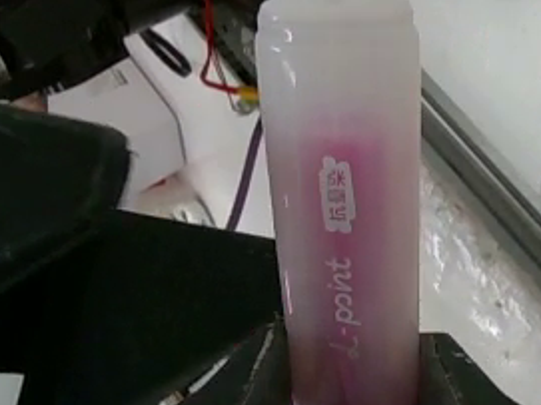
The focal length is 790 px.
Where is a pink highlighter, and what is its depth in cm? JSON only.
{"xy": [336, 50], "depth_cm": 10.5}
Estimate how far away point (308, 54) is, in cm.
10.5
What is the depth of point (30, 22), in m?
0.44
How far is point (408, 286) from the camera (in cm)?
12.7
